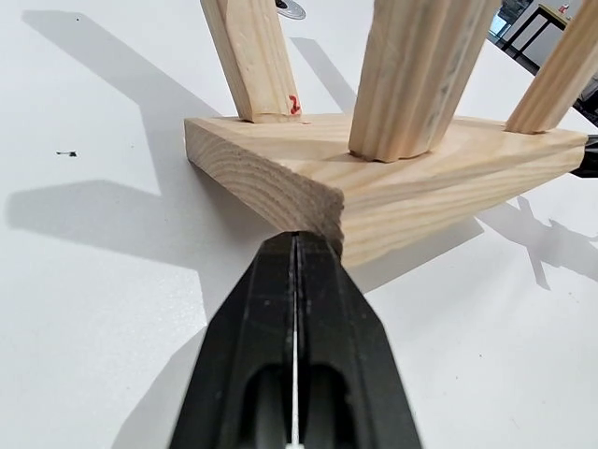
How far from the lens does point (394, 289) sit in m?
0.187

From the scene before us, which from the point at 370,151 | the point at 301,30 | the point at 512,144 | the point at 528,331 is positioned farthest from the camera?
the point at 301,30

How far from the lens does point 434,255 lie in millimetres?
218

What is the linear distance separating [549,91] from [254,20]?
0.192 metres

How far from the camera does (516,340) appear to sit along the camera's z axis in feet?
0.659

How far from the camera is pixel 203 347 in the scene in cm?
5.8

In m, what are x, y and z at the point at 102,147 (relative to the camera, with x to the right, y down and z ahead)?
(-0.114, -0.051, 0.166)

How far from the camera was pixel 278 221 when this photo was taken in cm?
11.0

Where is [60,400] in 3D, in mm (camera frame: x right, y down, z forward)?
(-89, 62, 105)

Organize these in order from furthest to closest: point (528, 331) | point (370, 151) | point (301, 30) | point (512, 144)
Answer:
point (301, 30) → point (528, 331) → point (512, 144) → point (370, 151)

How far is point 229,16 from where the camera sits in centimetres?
13.8

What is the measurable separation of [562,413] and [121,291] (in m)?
0.277

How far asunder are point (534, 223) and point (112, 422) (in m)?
0.387

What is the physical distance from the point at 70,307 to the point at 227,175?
8.9 centimetres

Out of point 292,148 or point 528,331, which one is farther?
point 528,331

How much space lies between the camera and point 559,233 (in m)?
0.312

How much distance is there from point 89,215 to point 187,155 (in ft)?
0.220

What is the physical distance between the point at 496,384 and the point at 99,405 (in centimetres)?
21.2

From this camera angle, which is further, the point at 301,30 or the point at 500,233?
the point at 301,30

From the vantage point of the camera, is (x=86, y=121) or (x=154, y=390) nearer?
(x=154, y=390)

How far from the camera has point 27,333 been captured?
0.110 meters

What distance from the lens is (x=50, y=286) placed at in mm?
121

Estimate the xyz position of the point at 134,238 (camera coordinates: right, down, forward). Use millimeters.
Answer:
(-84, 2, 146)
